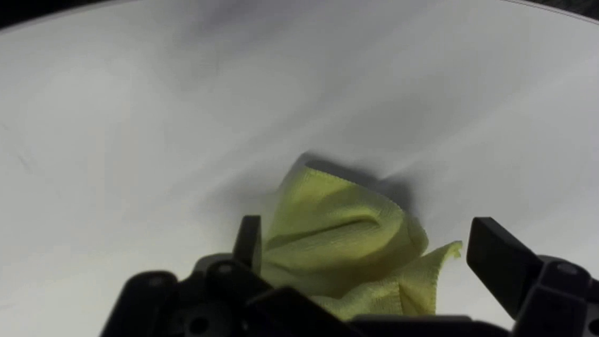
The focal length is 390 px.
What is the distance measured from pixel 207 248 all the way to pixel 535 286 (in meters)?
0.223

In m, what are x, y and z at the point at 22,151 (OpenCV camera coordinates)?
(-0.178, -0.011, 0.248)

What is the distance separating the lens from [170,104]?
24.8 centimetres

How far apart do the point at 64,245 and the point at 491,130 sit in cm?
30.9

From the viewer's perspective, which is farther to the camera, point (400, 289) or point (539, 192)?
point (539, 192)

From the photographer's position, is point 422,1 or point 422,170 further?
point 422,170

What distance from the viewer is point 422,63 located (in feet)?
0.842

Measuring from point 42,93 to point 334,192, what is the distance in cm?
19.4

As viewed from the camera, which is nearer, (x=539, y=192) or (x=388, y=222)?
(x=388, y=222)

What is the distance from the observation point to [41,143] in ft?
0.811

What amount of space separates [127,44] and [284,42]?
9.5cm

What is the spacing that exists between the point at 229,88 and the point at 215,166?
5.3 cm

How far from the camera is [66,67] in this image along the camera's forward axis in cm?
23.5

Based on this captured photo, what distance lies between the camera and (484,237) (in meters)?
0.149

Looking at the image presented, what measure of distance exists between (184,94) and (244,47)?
4.8cm

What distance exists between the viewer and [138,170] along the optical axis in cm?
25.9

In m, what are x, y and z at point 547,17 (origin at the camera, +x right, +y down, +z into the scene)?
(0.160, -0.098, 0.256)

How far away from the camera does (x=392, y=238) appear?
0.877 feet

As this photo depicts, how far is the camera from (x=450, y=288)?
0.312 metres

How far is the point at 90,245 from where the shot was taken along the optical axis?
0.272 m

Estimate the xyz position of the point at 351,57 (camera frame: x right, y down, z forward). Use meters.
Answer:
(0.033, -0.071, 0.251)
